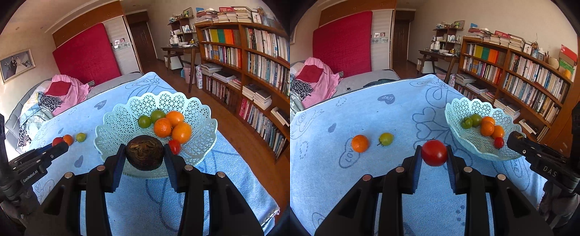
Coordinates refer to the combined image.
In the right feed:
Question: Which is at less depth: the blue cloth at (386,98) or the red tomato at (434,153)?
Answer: The closer one is the red tomato.

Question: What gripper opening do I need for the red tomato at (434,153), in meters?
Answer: I'd estimate 0.026m.

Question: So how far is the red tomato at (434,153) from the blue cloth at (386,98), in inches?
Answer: Best guess: 13.0in.

